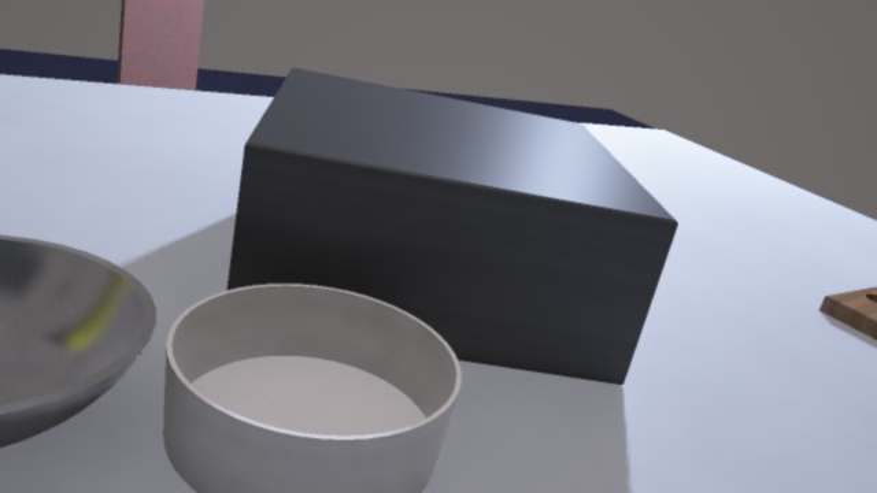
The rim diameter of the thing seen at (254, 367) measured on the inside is 7.5 cm.
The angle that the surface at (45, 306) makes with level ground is 49 deg.
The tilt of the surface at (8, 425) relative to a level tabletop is 62 deg.
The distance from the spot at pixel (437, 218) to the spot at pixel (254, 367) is 7.3 cm.
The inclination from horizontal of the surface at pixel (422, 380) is 87 deg.
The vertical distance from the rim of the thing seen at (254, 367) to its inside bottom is 2.4 cm.
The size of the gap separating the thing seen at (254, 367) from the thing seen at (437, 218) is 1.4 cm.
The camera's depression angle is 21 deg.
